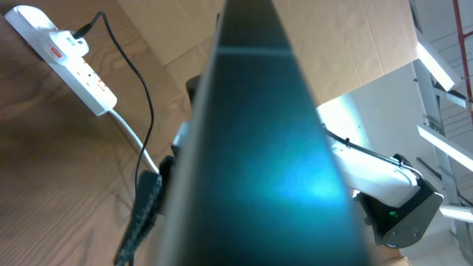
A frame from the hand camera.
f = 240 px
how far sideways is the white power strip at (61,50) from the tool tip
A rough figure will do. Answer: 29 cm left.
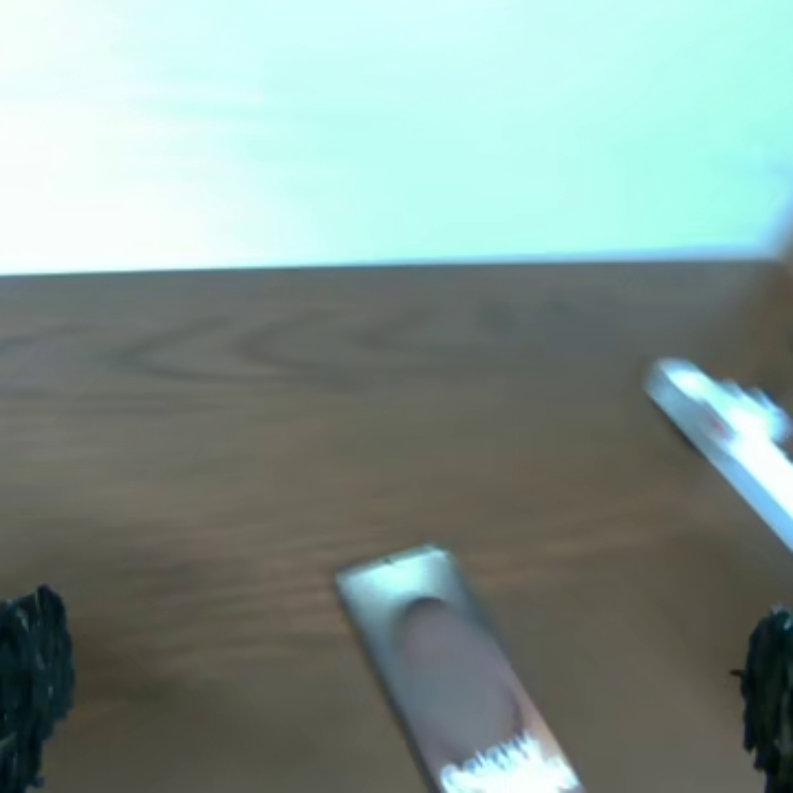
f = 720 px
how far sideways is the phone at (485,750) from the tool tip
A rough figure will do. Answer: 4 cm right.
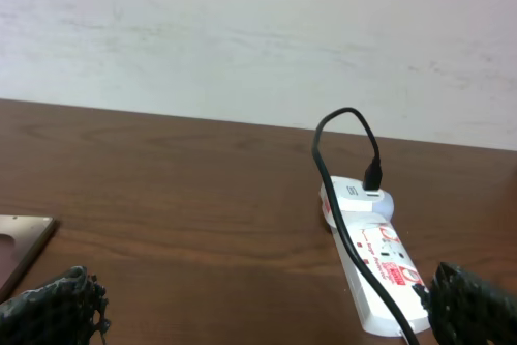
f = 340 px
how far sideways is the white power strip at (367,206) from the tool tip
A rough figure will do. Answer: 11 cm right.
